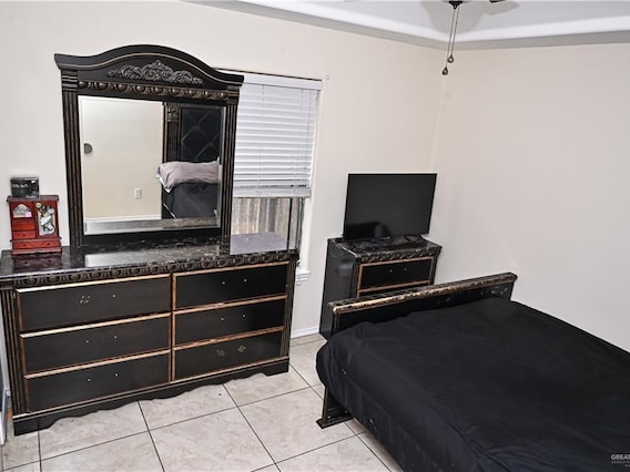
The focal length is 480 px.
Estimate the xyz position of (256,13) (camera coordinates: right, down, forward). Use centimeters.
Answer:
(-37, -141, 307)

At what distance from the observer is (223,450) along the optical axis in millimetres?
2690

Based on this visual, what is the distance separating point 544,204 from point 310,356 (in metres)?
2.03

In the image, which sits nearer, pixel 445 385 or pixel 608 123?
pixel 445 385

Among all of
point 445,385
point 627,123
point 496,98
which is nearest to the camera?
point 445,385

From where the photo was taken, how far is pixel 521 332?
2949mm

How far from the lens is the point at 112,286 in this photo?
2686mm

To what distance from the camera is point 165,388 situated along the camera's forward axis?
9.94ft

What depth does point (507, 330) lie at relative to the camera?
2966 mm

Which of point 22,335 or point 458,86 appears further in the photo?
point 458,86

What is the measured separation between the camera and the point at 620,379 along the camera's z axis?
254 cm

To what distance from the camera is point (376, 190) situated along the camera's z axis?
3798mm

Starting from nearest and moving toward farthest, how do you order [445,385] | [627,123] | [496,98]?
[445,385]
[627,123]
[496,98]

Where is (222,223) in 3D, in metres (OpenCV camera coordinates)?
(-0.64, -0.09, 3.34)

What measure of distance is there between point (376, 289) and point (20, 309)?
8.04ft

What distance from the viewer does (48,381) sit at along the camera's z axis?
2.66m

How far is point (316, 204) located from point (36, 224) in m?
1.89

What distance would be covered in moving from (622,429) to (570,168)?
1.68m

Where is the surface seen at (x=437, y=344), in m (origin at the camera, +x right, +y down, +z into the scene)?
(0.69, 0.61, 2.70)

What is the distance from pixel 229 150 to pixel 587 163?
232cm

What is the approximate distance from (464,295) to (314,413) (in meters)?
1.29

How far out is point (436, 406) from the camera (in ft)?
7.15
